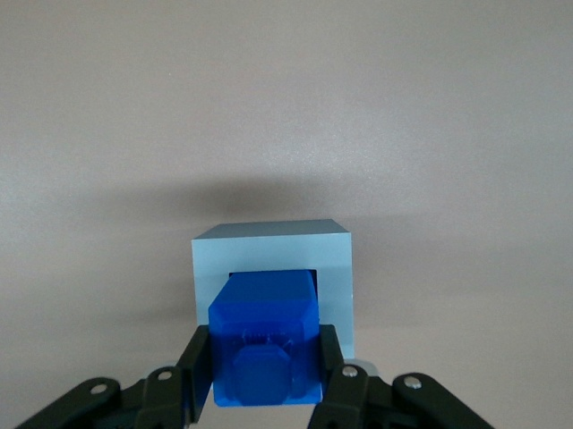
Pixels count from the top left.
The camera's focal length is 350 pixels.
what is distance of point x=480, y=273 to the camera
From the viewpoint of this photo, point x=480, y=273 is 27.8 cm away.
How far apart are point x=58, y=103 and point x=306, y=86 in real space, point to point?
In the real scene, point x=58, y=103 and point x=306, y=86 are separated by 19.2 cm, point to point.
How far is point x=58, y=103 from where the picture was taken?
Seen from the camera, point x=58, y=103 lies at a depth of 26.3 cm.
Tell me how far into the scene point x=475, y=83 sits, measured from the camera.
Point x=475, y=83 sits 26.6 cm from the camera.
What distance separates point x=398, y=81 from the camera?
From where the picture was taken, point x=398, y=81 is about 26.5 cm away.
Work out how far point x=306, y=86 is from the camera's viewpoint.
The camera's distance to point x=306, y=86 comes out to 26.5 cm.
